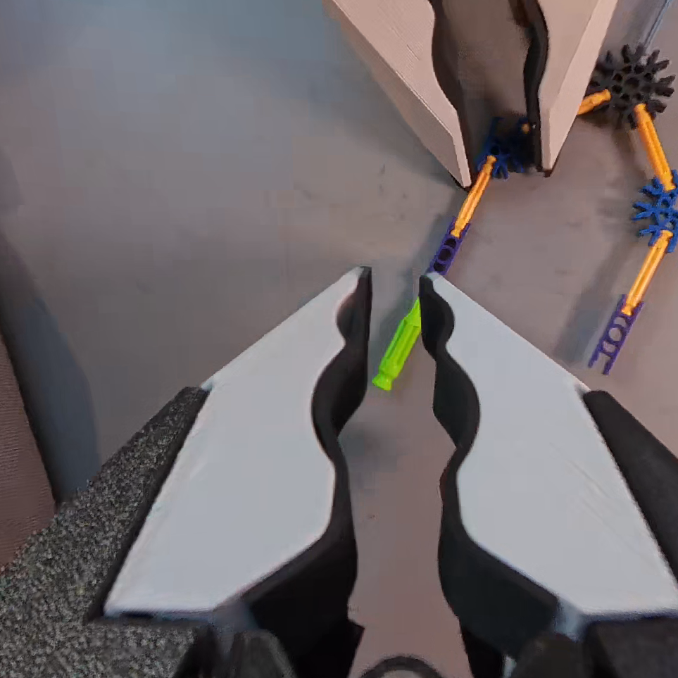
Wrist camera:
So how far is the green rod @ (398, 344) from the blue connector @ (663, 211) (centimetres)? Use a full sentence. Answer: A straight line from the green rod @ (398, 344) to the blue connector @ (663, 211) would be 8.3 centimetres long.
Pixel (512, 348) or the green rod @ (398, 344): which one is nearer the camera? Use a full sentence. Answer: From the camera's viewpoint, the closer of pixel (512, 348) and the green rod @ (398, 344) is pixel (512, 348).
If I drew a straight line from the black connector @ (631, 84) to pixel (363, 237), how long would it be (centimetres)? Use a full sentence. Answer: The black connector @ (631, 84) and pixel (363, 237) sit about 8.8 centimetres from each other.
